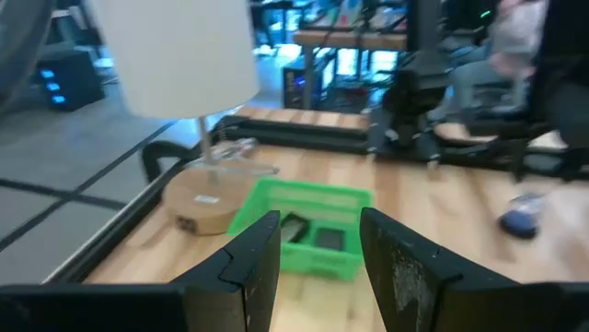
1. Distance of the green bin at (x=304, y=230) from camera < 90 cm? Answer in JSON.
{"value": true}
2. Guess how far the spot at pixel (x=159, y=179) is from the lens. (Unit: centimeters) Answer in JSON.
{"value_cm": 48.0}
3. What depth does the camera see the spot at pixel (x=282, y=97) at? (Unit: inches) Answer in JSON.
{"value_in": 101.5}
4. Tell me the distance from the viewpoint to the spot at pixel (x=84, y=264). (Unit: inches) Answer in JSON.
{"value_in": 13.4}
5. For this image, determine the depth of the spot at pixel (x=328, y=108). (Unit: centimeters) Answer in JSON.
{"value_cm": 252.2}
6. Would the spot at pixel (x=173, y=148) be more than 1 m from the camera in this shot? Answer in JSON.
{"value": false}
